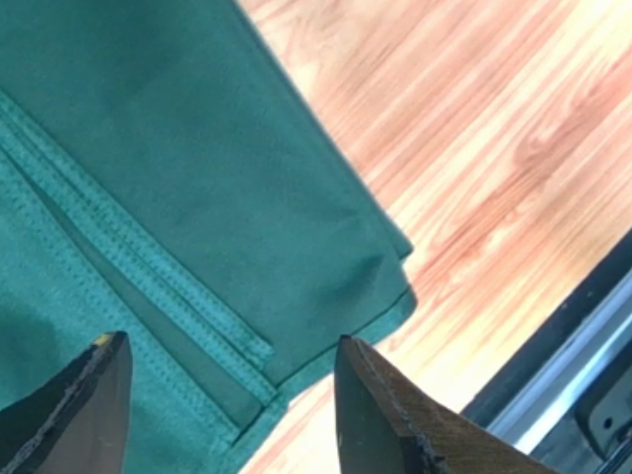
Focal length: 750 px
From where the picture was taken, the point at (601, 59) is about 347 millimetres away.
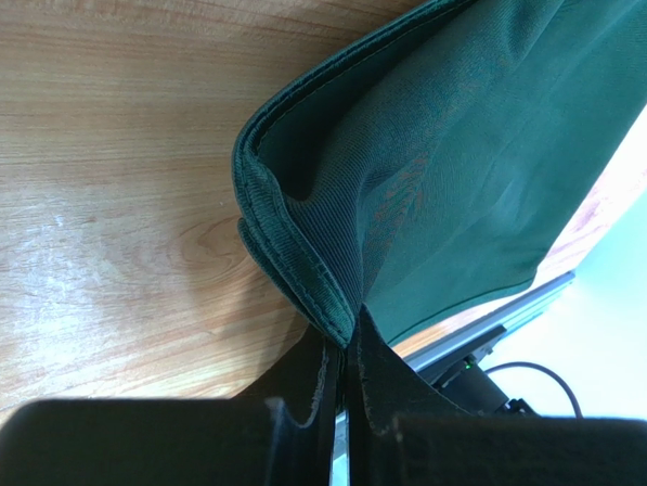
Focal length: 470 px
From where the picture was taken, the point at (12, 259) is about 104 millimetres away.
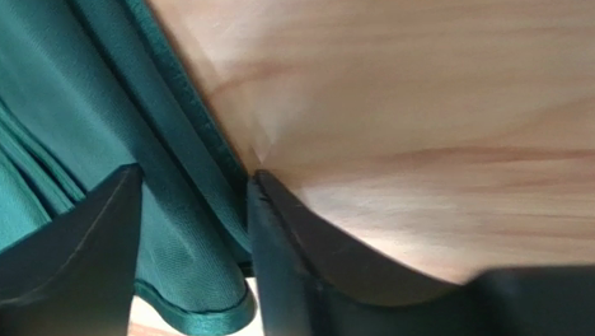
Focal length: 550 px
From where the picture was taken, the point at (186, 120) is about 145 millimetres away.
